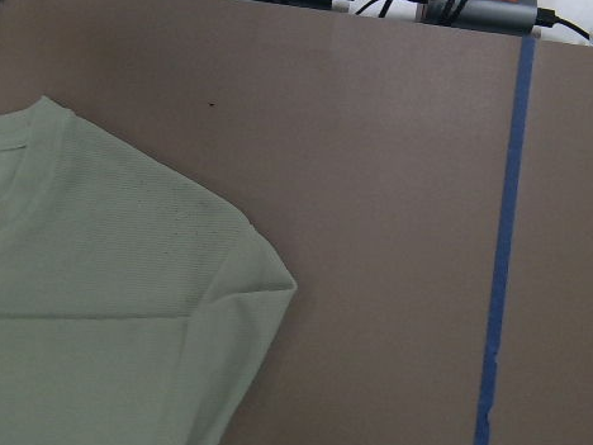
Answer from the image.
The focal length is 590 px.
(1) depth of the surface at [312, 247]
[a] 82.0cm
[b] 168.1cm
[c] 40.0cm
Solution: c
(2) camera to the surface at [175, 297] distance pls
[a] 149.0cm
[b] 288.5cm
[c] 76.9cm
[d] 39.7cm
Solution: d
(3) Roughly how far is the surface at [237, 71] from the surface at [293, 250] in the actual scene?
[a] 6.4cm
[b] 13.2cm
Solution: b
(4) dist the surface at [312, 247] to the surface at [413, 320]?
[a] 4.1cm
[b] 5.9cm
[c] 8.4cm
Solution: c
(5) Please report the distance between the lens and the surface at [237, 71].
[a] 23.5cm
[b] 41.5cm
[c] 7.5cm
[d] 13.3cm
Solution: b
